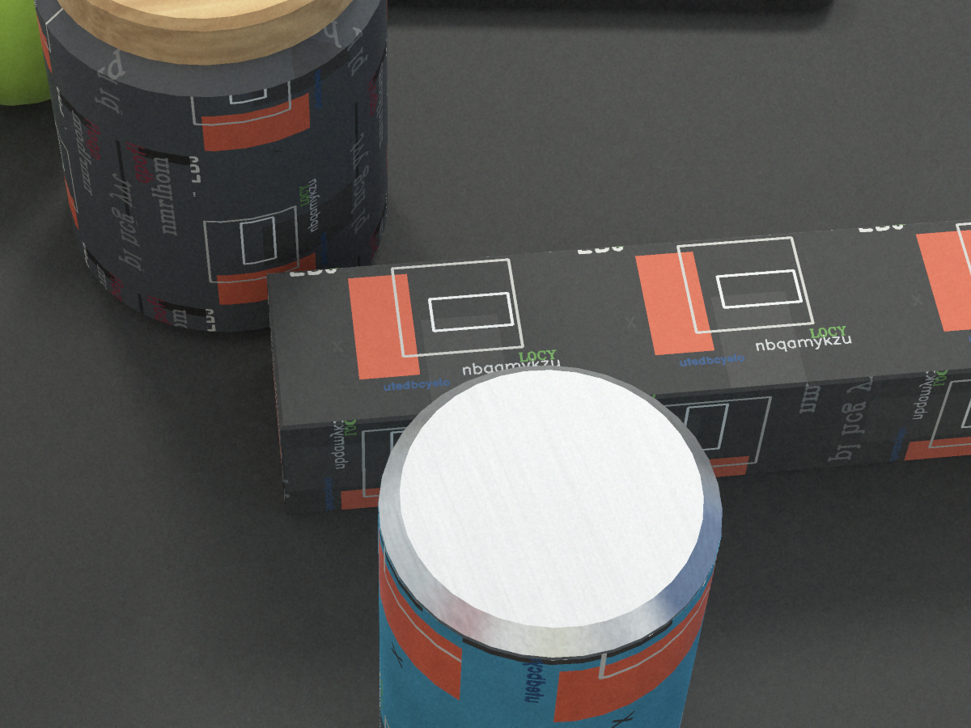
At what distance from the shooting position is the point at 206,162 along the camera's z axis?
56.2 centimetres

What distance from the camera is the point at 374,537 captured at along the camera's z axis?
0.589m

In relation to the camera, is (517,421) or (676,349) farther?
(676,349)

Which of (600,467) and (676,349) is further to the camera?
(676,349)

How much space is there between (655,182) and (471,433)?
213 mm

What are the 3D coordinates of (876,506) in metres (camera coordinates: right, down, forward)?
(0.098, 0.036, 0.599)

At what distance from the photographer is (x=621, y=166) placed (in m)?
0.662

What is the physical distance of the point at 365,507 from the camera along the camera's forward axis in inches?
23.35

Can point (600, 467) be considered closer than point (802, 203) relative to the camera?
Yes

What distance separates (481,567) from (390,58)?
271 mm

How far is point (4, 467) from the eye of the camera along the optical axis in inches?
23.52

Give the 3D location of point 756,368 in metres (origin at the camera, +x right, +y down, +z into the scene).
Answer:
(0.065, 0.001, 0.575)

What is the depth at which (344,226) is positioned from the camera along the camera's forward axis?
604mm

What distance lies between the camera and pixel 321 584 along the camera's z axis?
581mm

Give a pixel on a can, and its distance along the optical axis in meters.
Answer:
[543,556], 0.445 meters

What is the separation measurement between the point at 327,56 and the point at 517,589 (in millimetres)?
163

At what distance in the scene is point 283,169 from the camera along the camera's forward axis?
0.570m

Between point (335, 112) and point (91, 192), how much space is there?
0.069m
